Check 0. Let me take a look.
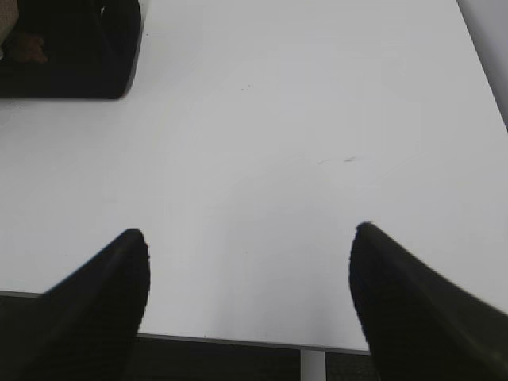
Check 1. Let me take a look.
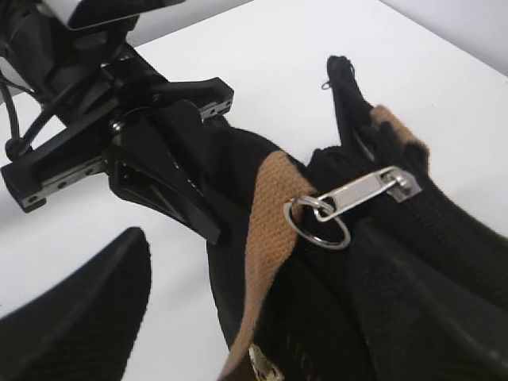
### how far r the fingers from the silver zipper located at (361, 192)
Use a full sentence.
Measured at the fingertips, my distance to the silver zipper located at (361, 192) is 4.0 cm.

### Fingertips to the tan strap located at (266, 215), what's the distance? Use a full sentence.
From the fingertips, the distance to the tan strap located at (266, 215) comes to 3.1 cm.

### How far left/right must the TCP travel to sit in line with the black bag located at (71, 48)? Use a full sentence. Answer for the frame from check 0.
The lateral move that lines the hand up with the black bag located at (71, 48) is 17.5 cm left.

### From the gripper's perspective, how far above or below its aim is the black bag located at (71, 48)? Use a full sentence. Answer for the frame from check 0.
In the gripper's own frame, the black bag located at (71, 48)'s up/down displacement from the approach line is 2.6 cm up.

